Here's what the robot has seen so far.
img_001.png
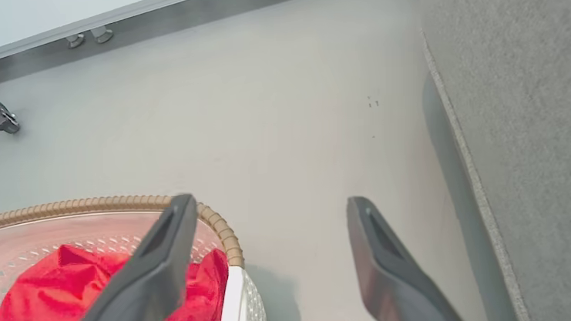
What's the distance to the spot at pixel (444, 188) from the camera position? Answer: ~0.391 m
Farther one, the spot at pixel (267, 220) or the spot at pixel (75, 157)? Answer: the spot at pixel (75, 157)
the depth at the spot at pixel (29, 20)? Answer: ~0.611 m
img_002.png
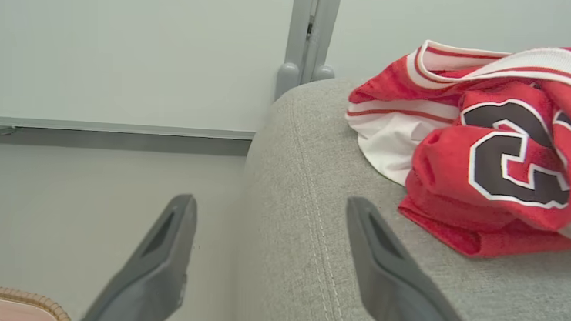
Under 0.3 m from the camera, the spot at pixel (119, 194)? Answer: no
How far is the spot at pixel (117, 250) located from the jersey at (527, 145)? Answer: ~0.581 m
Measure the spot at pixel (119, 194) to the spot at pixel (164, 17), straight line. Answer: ~0.333 m
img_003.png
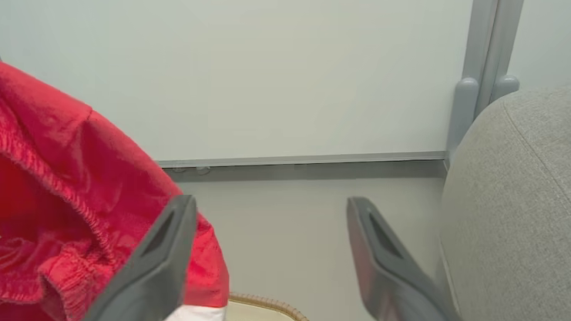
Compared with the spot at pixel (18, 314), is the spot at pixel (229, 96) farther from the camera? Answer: yes
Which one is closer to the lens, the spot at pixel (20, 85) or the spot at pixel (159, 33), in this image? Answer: the spot at pixel (20, 85)
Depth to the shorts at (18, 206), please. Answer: ~0.185 m
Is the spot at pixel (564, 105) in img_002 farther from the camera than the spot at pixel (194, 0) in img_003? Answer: no
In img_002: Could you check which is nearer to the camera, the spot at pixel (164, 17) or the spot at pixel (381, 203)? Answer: the spot at pixel (381, 203)
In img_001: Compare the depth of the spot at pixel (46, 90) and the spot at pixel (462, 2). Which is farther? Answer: the spot at pixel (46, 90)
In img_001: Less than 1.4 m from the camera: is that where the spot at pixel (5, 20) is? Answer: yes
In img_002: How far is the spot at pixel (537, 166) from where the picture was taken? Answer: ~0.214 m
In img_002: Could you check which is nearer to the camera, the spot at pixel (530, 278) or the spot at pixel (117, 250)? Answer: the spot at pixel (530, 278)
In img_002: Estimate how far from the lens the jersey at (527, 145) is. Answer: ~0.215 m
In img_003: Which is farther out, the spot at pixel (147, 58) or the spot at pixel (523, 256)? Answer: the spot at pixel (147, 58)
